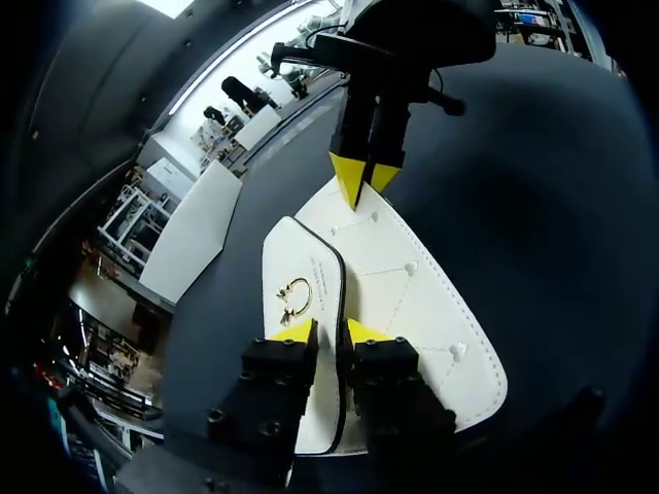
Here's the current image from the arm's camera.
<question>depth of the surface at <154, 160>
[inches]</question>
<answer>136.9 in</answer>
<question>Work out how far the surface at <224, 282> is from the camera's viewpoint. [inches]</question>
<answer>14.7 in</answer>
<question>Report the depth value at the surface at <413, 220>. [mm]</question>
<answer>189 mm</answer>
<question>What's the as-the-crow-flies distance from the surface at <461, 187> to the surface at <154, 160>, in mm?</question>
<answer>5574 mm</answer>
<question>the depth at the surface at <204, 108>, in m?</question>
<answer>3.721 m</answer>
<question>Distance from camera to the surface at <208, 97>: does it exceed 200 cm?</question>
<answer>Yes</answer>
